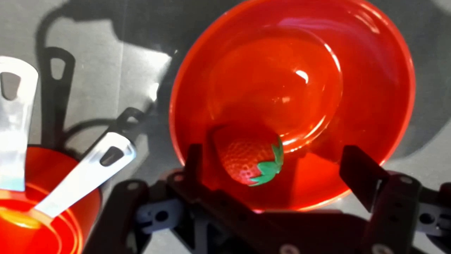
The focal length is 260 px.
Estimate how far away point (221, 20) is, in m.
0.133
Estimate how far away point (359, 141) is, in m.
0.176
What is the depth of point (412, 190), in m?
0.106
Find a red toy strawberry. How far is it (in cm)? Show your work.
Location: (246, 155)
Opposite edges: (216, 157), (283, 152)
Size in the image = √((283 − 216)² + (157 − 152)²) = 67 px
Real size ≈ 4.6 cm
Depth = focal length × real size / size in the image = 260 × 4.6 / 67 = 17.9 cm
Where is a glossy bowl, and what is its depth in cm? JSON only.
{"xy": [373, 92], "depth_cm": 17.1}
